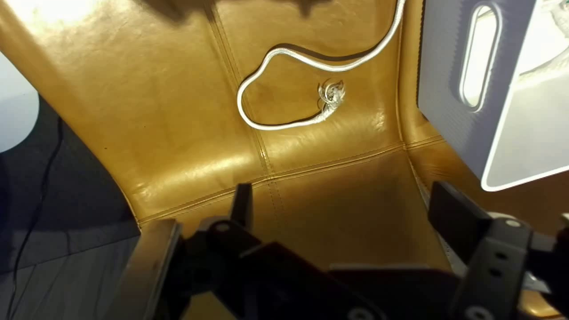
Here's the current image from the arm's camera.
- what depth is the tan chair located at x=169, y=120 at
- The tan chair located at x=169, y=120 is at a depth of 427 millimetres.
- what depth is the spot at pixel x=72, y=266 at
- The spot at pixel x=72, y=266 is at a depth of 1523 millimetres.
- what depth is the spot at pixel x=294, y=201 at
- The spot at pixel x=294, y=201 is at a depth of 496 millimetres.
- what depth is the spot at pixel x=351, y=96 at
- The spot at pixel x=351, y=96 is at a depth of 444 millimetres.
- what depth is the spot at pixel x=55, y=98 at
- The spot at pixel x=55, y=98 is at a depth of 379 millimetres.
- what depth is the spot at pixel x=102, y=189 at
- The spot at pixel x=102, y=189 is at a depth of 1362 millimetres.
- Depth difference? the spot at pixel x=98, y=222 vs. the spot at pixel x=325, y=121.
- Behind the spot at pixel x=325, y=121, at a greater camera distance, sits the spot at pixel x=98, y=222, by 998 millimetres.
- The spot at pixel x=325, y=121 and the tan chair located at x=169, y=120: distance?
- The estimated distance from the tan chair located at x=169, y=120 to the spot at pixel x=325, y=121 is 212 millimetres.
